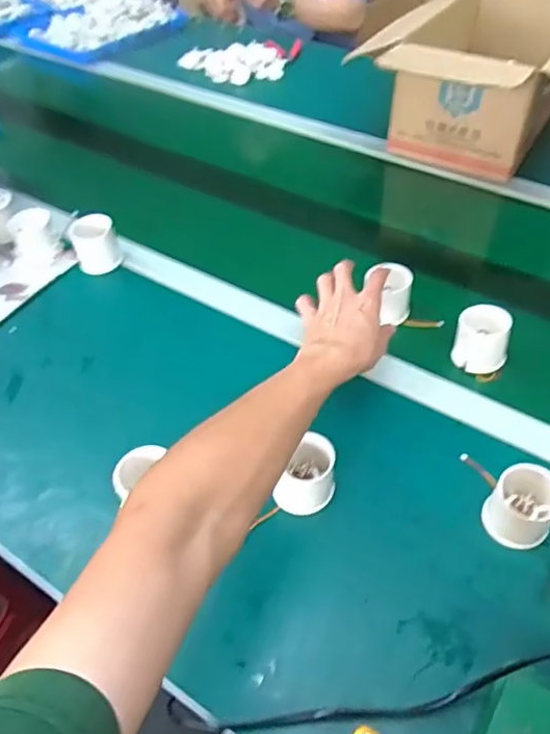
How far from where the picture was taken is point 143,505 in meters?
0.324

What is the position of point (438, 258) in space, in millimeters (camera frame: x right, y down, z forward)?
(279, -185, 993)

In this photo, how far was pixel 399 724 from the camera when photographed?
0.411 m

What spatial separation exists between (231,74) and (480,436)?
2.804 ft

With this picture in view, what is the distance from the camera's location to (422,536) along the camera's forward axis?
1.628 feet

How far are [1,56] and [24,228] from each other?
725 mm

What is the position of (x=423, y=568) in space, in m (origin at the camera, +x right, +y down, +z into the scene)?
(0.125, 0.169, 0.479)

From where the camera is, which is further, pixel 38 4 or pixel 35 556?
pixel 38 4

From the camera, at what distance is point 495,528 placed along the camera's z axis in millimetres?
492

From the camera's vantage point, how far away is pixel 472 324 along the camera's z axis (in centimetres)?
61.4

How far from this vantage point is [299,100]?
1.119m

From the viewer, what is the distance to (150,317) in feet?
2.298

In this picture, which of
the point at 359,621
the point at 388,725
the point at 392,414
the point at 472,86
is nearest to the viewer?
the point at 388,725

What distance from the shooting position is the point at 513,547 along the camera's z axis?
0.487 metres

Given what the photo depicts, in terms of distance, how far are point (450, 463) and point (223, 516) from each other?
27.1cm

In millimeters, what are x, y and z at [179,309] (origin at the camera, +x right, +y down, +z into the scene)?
(-116, -70, 713)

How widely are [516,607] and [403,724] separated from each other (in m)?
0.129

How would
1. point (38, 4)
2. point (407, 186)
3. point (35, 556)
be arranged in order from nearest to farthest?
point (35, 556) < point (407, 186) < point (38, 4)

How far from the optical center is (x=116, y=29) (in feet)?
3.935

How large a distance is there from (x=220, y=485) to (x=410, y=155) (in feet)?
2.343

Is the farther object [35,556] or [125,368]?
[125,368]

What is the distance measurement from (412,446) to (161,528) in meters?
0.297

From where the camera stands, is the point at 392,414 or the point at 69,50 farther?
the point at 69,50
